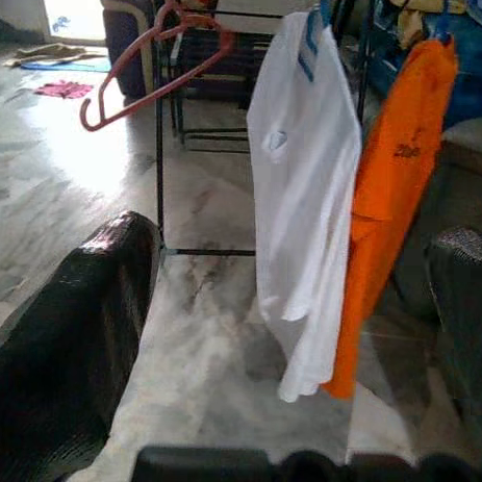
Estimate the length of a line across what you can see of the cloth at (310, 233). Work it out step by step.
Physical size ≈ 57.6 cm
Edge pixels: (297, 13), (319, 383)
Apparent size = √((319 - 297)² + (383 - 13)²) = 371 px
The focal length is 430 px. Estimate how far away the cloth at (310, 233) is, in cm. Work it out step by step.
Distance = focal length × physical size / apparent size = 430 × 57.6 / 371 = 66.8 cm
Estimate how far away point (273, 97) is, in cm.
68.4
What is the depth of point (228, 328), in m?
1.050
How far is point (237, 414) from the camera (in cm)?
88.2
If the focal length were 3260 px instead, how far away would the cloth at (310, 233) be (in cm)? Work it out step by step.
Distance = focal length × physical size / apparent size = 3260 × 57.6 / 371 = 506.1 cm
